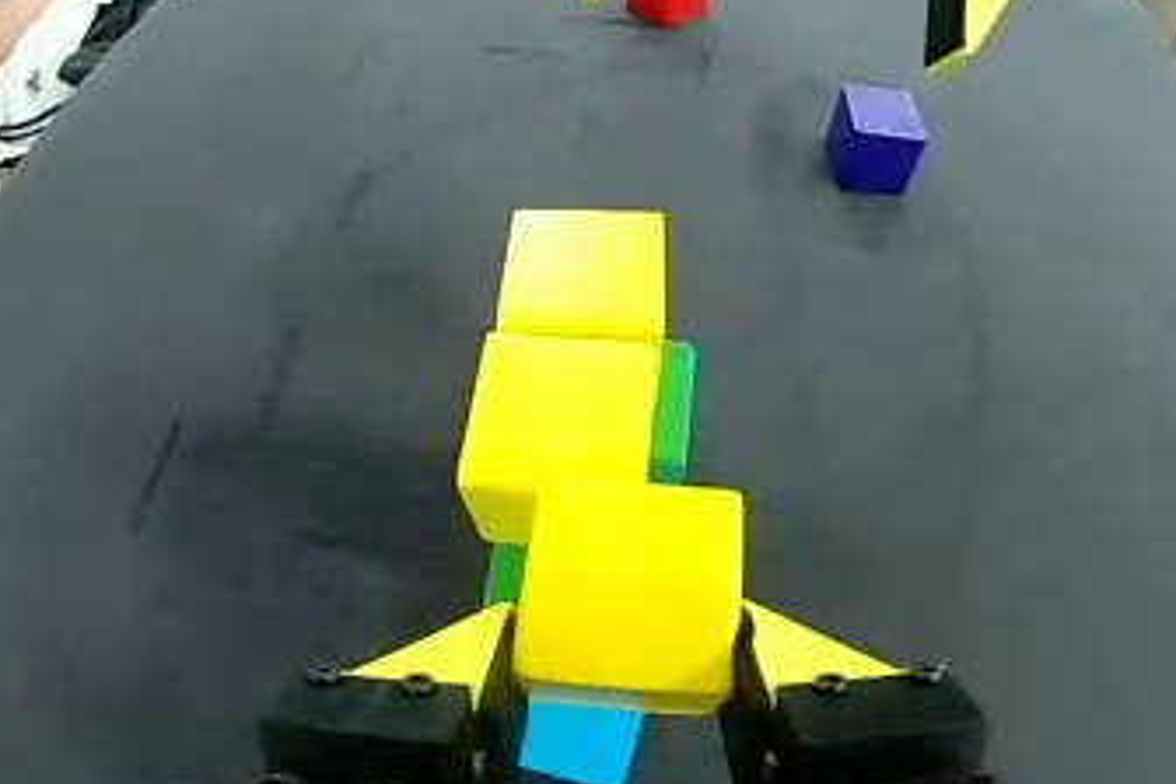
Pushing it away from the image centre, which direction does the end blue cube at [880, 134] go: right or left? right
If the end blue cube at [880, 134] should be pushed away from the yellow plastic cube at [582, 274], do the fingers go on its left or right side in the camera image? left
